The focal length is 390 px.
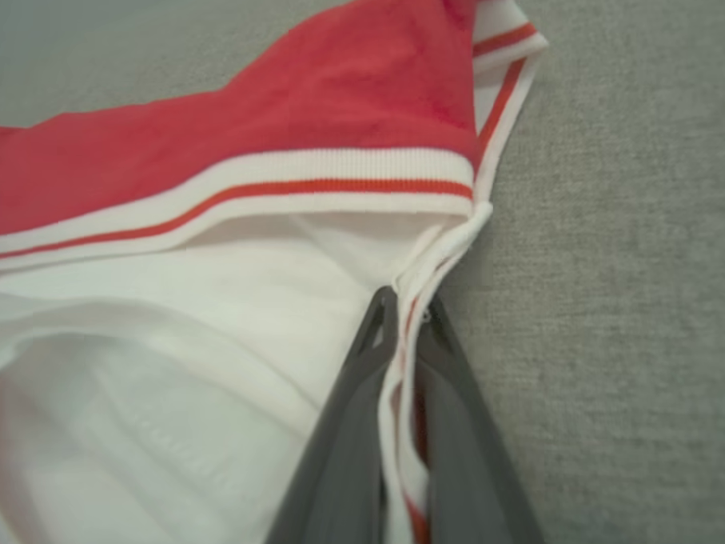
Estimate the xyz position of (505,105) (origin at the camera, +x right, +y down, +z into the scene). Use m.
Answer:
(0.042, -0.049, 0.112)

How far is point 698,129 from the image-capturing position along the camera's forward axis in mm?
89

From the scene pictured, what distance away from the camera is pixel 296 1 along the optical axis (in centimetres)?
20.5

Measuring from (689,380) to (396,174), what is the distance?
2.83 inches

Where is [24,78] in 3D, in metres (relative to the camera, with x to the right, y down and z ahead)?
(-0.261, -0.149, 0.308)

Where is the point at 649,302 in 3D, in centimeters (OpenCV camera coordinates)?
(5.9, 0.6, 7.6)

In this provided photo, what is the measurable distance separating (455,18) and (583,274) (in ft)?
0.245

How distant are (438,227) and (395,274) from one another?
0.050ft

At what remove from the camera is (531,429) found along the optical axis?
0.074 m

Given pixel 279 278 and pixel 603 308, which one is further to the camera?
pixel 279 278

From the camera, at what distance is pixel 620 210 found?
0.284 feet

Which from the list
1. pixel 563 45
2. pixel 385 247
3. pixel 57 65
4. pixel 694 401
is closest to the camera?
pixel 694 401

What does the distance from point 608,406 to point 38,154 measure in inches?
8.17

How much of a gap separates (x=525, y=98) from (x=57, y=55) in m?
0.367

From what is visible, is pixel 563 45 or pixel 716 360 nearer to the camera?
pixel 716 360

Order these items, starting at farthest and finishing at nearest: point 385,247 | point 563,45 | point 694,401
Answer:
1. point 563,45
2. point 385,247
3. point 694,401

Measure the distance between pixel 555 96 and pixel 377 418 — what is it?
102mm

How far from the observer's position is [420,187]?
0.091 metres

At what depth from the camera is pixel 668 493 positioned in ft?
0.204

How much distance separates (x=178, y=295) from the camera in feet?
0.352

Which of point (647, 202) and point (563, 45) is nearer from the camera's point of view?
point (647, 202)

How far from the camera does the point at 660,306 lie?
0.245ft

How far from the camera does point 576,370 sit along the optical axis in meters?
0.075
